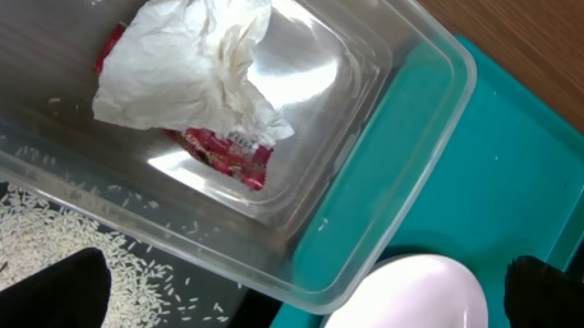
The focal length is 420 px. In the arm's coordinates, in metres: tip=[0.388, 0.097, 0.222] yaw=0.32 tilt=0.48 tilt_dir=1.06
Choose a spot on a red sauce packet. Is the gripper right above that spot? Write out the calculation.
Red sauce packet: at (233, 155)
Where the gripper would land: (207, 139)
Error right in the picture ≈ 0.017 m
Error up in the picture ≈ -0.012 m
Picture right, in the arm's axes = (cos(yaw), sin(yaw)) = (cos(0.32), sin(0.32)) = (0.949, 0.315)
Picture up, in the arm's axes = (-sin(yaw), cos(yaw)) = (-0.315, 0.949)
Move = error right × picture right + error up × picture up = 0.017 × (0.949, 0.315) + (-0.012) × (-0.315, 0.949) = (0.020, -0.006) m
New position = tip + move = (0.388, 0.097) + (0.020, -0.006) = (0.408, 0.091) m
Distance to move = √(0.020² + (-0.006)²) = 0.021 m
Lined up (within 0.02 m)? 0.021 ≥ 0.02, so no
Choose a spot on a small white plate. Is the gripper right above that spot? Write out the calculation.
Small white plate: at (414, 310)
Where the gripper would land: (207, 139)
Error right in the picture ≈ 0.196 m
Error up in the picture ≈ -0.186 m
Picture right, in the arm's axes = (cos(yaw), sin(yaw)) = (cos(0.32), sin(0.32)) = (0.949, 0.315)
Picture up, in the arm's axes = (-sin(yaw), cos(yaw)) = (-0.315, 0.949)
Move = error right × picture right + error up × picture up = 0.196 × (0.949, 0.315) + (-0.186) × (-0.315, 0.949) = (0.245, -0.115) m
New position = tip + move = (0.388, 0.097) + (0.245, -0.115) = (0.633, -0.018) m
Distance to move = √(0.245² + (-0.115)²) = 0.271 m
Lined up (within 0.02 m)? 0.271 ≥ 0.02, so no
